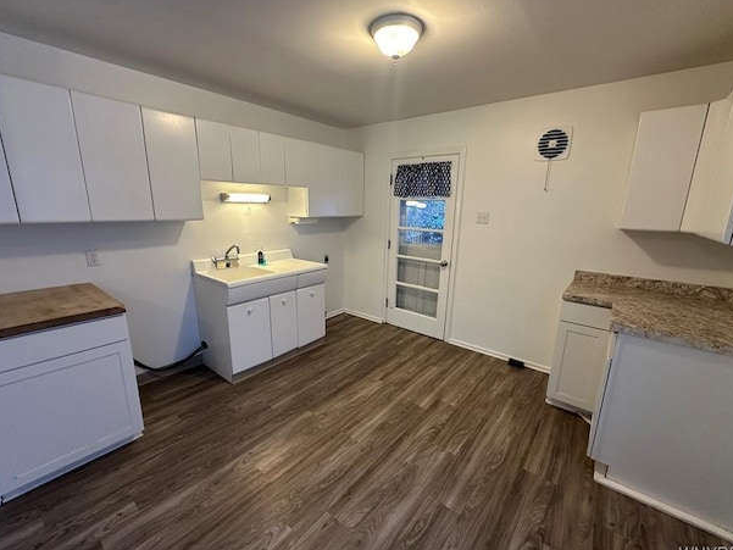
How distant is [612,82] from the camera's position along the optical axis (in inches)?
92.1

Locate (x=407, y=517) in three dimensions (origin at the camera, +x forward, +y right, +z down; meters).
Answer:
(1.59, 0.21, 1.24)

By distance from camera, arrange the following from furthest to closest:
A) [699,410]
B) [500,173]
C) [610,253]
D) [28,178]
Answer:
[500,173] > [610,253] > [28,178] > [699,410]

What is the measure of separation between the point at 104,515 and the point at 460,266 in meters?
3.21

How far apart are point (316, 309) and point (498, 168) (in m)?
2.26

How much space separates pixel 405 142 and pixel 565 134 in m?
1.58

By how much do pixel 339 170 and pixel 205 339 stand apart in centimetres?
227

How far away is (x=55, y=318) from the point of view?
164 cm

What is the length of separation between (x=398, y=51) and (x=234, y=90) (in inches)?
66.7

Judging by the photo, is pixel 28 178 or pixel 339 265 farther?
pixel 339 265

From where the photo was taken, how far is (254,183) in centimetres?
285

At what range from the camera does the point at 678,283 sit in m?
2.24

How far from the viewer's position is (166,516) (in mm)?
1575

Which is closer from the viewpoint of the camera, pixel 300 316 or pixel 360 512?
pixel 360 512

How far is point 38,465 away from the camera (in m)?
1.68

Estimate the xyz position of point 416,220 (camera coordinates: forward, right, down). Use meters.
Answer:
(3.65, 0.59, -0.64)

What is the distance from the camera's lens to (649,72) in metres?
2.17

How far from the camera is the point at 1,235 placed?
6.33ft

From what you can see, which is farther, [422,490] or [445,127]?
[445,127]

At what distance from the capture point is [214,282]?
260cm

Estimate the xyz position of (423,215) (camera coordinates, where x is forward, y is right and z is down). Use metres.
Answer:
(3.57, 0.66, -0.68)

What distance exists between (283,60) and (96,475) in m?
2.81

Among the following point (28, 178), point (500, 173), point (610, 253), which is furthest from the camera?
point (500, 173)
